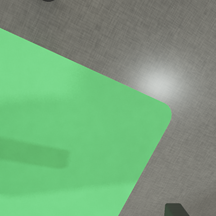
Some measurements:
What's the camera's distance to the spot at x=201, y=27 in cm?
87 cm.
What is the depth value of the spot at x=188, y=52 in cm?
88 cm.
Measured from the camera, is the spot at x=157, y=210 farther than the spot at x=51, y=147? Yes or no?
Yes.
